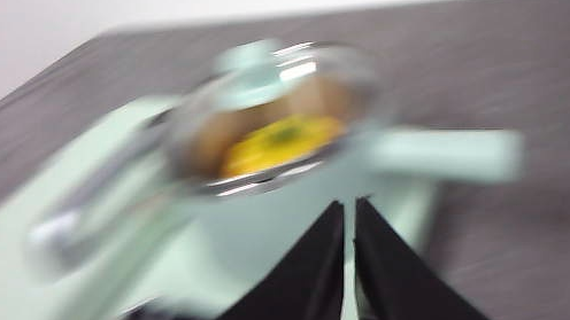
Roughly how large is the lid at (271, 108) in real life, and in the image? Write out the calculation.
Physical size ≈ 15.1 cm
Edges: (170, 138), (376, 79)
Size in the image = √((376 - 170)² + (138 - 79)²) = 214 px
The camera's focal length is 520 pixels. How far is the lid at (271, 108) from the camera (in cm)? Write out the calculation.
Depth = focal length · physical size / size in the image = 520 · 15.1 / 214 = 36.7 cm
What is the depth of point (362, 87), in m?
0.356
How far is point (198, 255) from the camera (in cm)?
37.9
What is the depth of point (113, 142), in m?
0.486
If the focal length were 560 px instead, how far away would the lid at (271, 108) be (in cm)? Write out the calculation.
Depth = focal length · physical size / size in the image = 560 · 15.1 / 214 = 39.5 cm
